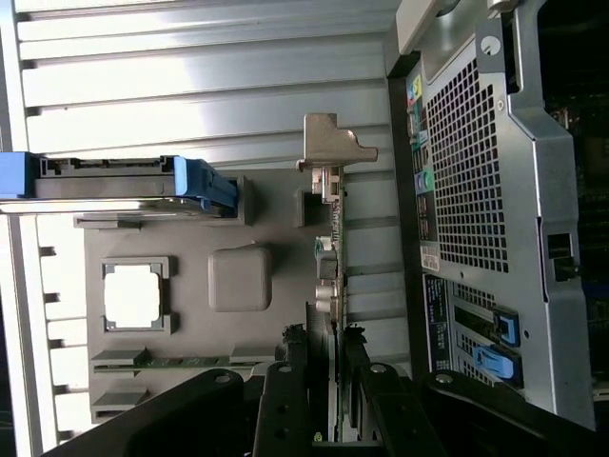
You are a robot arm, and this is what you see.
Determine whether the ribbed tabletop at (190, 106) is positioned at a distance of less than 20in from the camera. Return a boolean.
true
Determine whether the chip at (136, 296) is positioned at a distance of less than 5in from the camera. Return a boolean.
false
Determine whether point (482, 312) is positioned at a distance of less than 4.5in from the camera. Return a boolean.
false
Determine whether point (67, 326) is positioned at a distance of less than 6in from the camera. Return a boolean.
false
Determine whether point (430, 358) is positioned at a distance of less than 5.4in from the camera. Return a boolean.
false
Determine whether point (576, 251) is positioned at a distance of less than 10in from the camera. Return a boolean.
true
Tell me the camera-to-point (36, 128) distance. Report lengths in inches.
The camera is 12.6in from point (36, 128).
